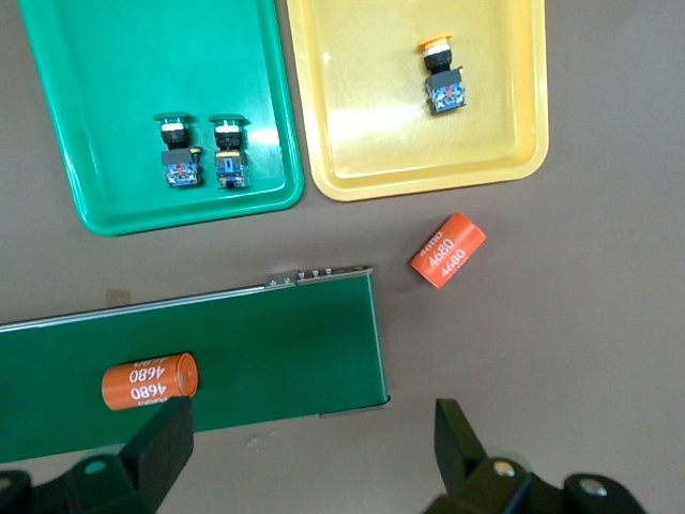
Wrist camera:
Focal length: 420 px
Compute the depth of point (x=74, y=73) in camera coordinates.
That's 44.7cm.
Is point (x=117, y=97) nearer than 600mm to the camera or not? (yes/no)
yes
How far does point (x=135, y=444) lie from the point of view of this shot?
It's 11.6cm away.
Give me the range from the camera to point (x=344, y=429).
It's roughly 54.5cm from the lens.
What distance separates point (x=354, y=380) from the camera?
Point (x=354, y=380) sits about 45.7cm away.
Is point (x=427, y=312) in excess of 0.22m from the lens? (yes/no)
yes
